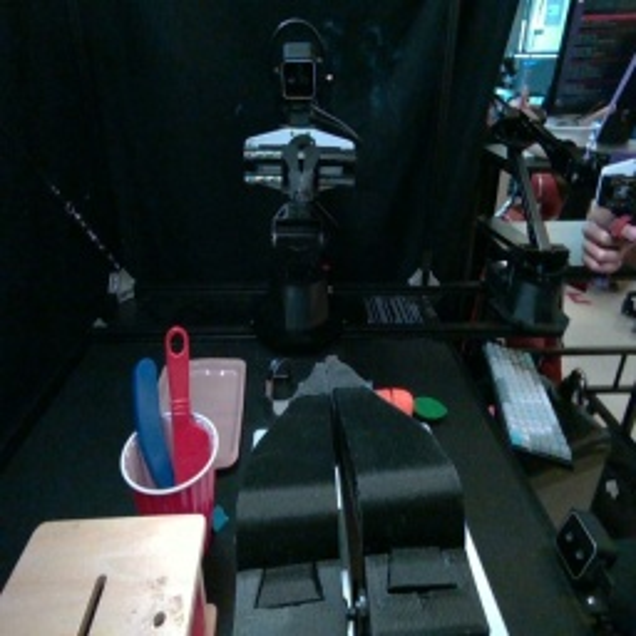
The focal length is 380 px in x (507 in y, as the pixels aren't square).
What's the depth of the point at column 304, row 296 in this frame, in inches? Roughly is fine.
29 in
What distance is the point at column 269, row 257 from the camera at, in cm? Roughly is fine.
103 cm
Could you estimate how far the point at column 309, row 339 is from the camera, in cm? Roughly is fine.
75 cm
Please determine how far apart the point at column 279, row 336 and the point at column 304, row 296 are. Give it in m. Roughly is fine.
0.08 m
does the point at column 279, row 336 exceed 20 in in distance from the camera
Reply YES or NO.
YES
